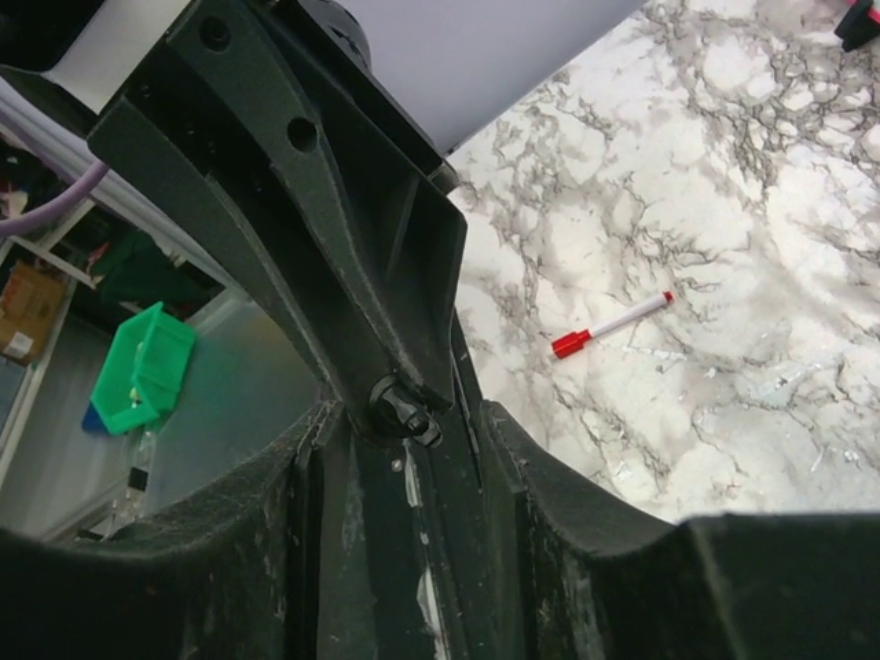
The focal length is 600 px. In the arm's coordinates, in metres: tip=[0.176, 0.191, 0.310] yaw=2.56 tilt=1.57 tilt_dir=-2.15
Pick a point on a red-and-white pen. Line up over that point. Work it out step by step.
Red-and-white pen: pixel (574, 340)
Where the gripper would land: (412, 409)
Error right in the image ≈ -0.048 m, after correcting for the viewing angle (in raw pixels, the point is right of the landing spot)
Error up in the image ≈ 0.237 m
Image right, in the arm's axes = (cos(yaw), sin(yaw)) = (cos(2.56), sin(2.56)) = (-0.836, 0.549)
Image up, in the arm's axes = (-sin(yaw), cos(yaw)) = (-0.549, -0.836)
Move = error right × image right + error up × image up = -0.048 × (-0.836, 0.549) + 0.237 × (-0.549, -0.836) = (-0.090, -0.224) m
New position = tip + move = (0.176, 0.191) + (-0.090, -0.224) = (0.086, -0.033) m
Length of the move = √((-0.090)² + (-0.224)²) = 0.241 m
Lined up before the move (within 0.02 m)? 0.241 ≥ 0.02, so no
